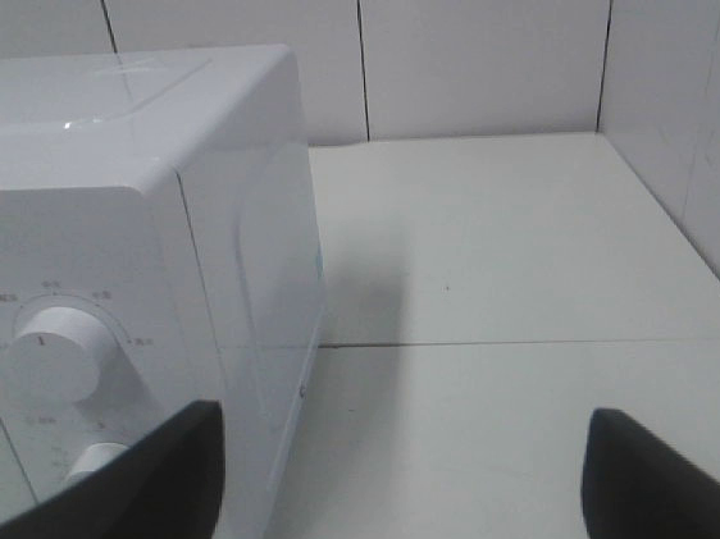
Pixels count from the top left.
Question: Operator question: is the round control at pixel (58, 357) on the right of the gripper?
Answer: no

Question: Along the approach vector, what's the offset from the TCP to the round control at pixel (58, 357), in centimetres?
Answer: Approximately 12.9 cm.

